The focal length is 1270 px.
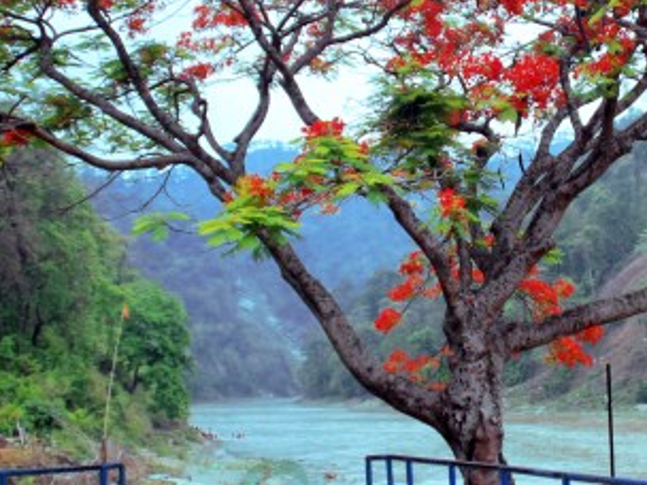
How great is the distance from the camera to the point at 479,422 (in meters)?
12.6

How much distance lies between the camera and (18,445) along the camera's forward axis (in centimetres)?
3222

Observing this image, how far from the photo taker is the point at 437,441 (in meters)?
54.1

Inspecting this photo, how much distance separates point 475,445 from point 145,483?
891 inches

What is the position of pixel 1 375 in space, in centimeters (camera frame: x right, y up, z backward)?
(-1006, -418, -4156)

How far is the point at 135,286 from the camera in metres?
59.0

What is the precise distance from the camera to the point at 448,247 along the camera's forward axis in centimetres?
1360

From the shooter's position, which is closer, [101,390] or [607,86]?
[607,86]

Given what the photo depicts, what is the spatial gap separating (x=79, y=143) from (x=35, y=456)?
1849 cm

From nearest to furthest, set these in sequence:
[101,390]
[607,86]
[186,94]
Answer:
[607,86] → [186,94] → [101,390]

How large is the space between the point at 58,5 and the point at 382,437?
49052 millimetres

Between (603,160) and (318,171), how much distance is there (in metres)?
3.46

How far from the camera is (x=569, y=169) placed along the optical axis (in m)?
13.1

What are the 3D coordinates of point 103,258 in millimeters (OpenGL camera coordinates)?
(-9378, -673, -56187)

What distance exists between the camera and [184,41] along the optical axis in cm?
1469

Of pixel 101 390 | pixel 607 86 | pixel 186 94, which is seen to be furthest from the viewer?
pixel 101 390

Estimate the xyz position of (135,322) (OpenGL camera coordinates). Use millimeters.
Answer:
(-7950, -3400, -55646)

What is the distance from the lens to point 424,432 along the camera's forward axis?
2381 inches

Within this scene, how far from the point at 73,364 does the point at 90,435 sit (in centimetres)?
382

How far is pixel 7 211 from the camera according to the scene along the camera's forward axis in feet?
128

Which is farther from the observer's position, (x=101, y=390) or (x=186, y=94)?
(x=101, y=390)

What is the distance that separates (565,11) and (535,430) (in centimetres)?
4883
